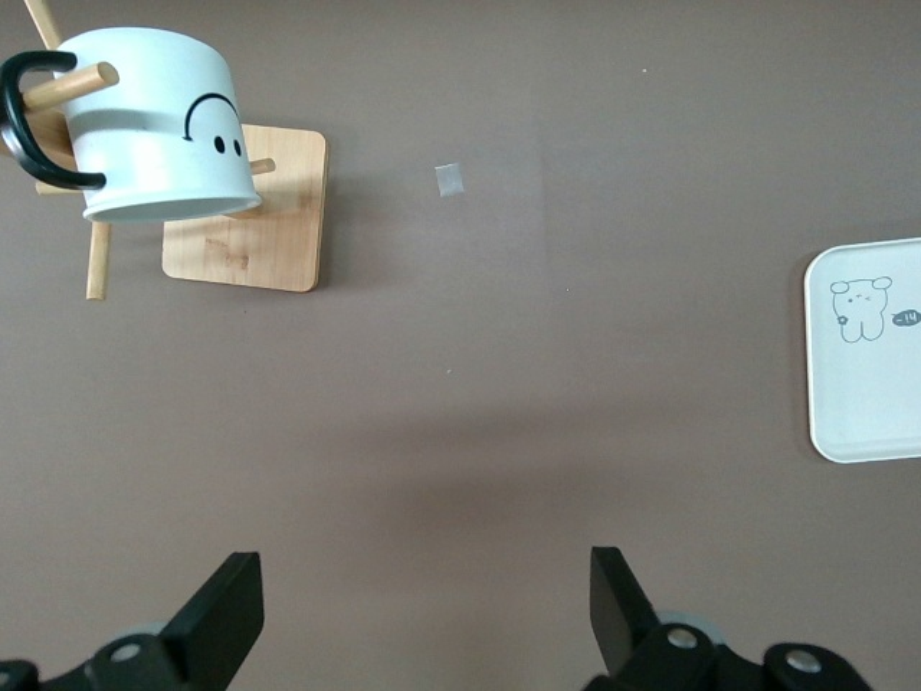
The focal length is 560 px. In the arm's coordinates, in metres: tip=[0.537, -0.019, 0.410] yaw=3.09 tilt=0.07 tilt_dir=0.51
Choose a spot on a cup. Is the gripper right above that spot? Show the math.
Cup: at (159, 137)
Going straight down, the gripper lands at: (478, 361)
Offset right in the picture ≈ -0.154 m
Offset up in the picture ≈ 0.160 m
Picture right, in the arm's axes = (cos(yaw), sin(yaw)) = (cos(3.09), sin(3.09)) = (-0.999, 0.052)
Picture up, in the arm's axes = (-sin(yaw), cos(yaw)) = (-0.052, -0.999)
Move = offset right · picture right + offset up · picture up = -0.154 · (-0.999, 0.052) + 0.160 · (-0.052, -0.999) = (0.146, -0.168) m
Goal = tip + move = (0.537, -0.019) + (0.146, -0.168) = (0.683, -0.187) m
Distance to move = √(0.146² + (-0.168)²) = 0.223 m
Lined up (within 0.02 m)? 0.223 ≥ 0.02, so no
